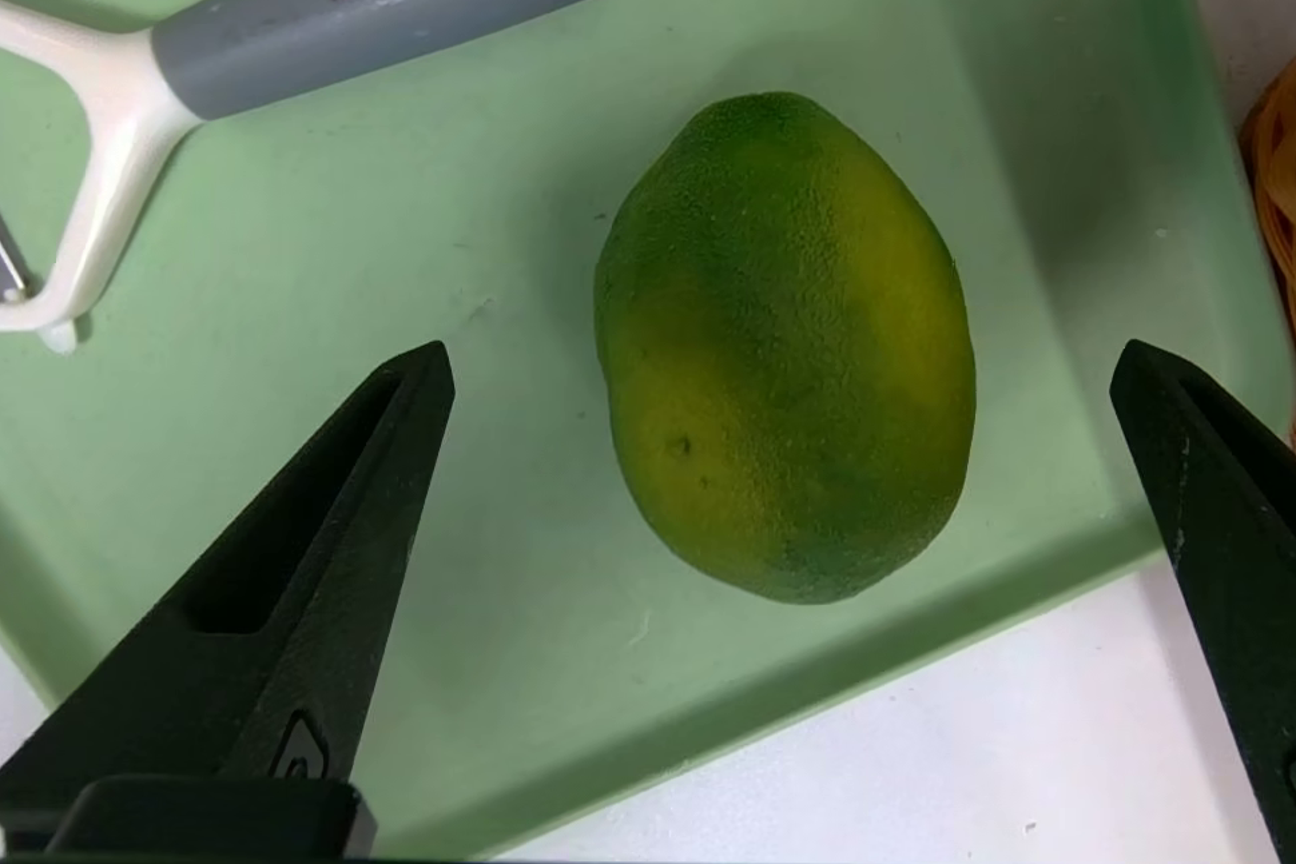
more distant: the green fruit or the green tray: The green tray
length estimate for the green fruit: 8.2 centimetres
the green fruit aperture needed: 5.7 centimetres
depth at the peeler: 15.0 centimetres
